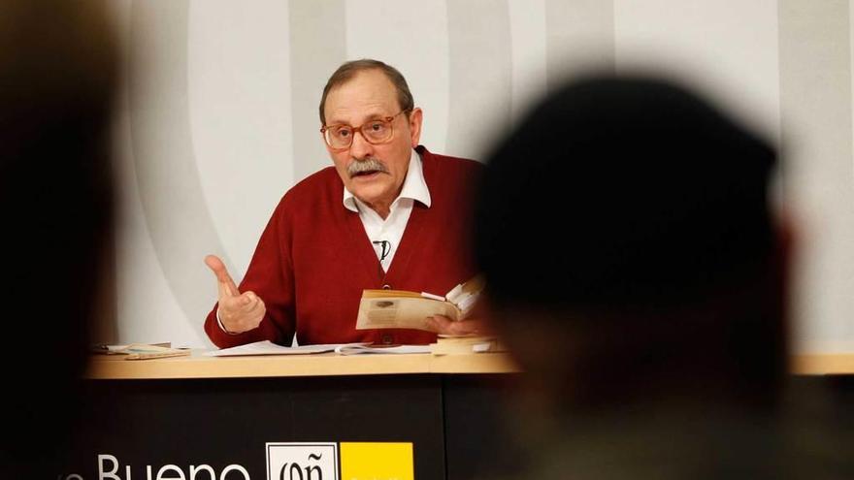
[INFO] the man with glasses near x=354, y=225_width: 0.44 m
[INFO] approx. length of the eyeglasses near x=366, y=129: 0.14 m
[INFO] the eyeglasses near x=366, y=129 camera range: 2.32 m
